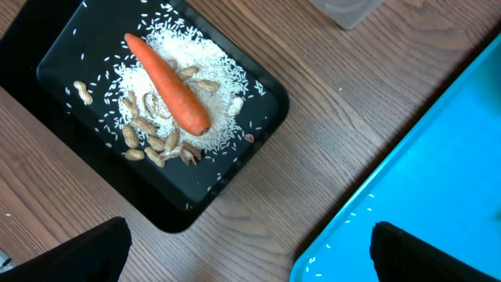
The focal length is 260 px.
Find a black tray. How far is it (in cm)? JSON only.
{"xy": [42, 66], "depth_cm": 28.8}
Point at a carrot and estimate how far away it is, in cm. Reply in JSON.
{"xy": [190, 114], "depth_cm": 23.7}
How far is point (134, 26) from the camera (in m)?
0.273
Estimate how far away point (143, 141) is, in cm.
28.0
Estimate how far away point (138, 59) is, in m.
0.257
